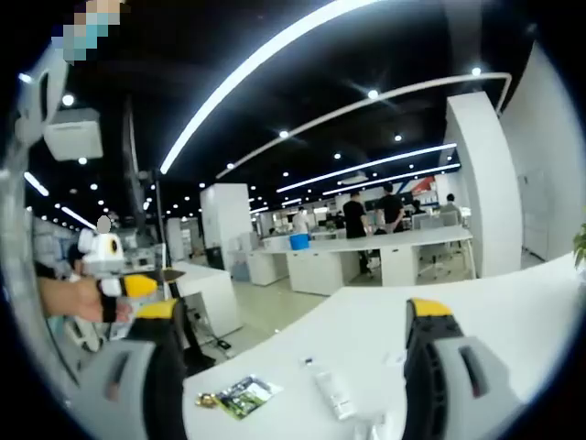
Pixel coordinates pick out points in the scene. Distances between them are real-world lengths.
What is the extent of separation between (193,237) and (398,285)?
525.4 centimetres

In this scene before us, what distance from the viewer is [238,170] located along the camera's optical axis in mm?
4646

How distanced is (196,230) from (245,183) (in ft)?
6.652

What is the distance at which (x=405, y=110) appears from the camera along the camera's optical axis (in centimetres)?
244.0

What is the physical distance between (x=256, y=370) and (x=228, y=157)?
13.208ft

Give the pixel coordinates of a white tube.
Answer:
[330, 390]

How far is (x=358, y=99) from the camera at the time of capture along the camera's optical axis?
2.280 m

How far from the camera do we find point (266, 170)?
4916 mm

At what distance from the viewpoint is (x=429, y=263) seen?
2587 mm

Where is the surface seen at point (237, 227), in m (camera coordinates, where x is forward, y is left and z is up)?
(4.729, 1.435, -0.250)

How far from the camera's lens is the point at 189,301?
1.891 m

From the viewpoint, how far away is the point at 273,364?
471 mm

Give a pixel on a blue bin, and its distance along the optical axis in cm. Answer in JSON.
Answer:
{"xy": [298, 242], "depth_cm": 312.1}

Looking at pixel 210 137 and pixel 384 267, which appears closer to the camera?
pixel 384 267

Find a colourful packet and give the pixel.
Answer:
(240, 396)

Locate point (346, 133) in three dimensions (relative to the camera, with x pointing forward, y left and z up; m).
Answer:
(3.333, -1.004, 1.620)

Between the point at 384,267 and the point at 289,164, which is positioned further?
the point at 289,164

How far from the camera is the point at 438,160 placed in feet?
14.556

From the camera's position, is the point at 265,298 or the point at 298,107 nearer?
the point at 298,107

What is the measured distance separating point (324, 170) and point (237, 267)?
133.57 inches
